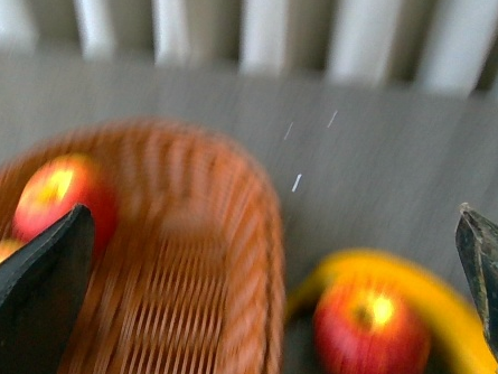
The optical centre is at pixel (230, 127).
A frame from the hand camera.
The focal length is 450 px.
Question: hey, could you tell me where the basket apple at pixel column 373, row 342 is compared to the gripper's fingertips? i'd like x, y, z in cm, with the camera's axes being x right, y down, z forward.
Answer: (7.0, 9.7, 14.1)

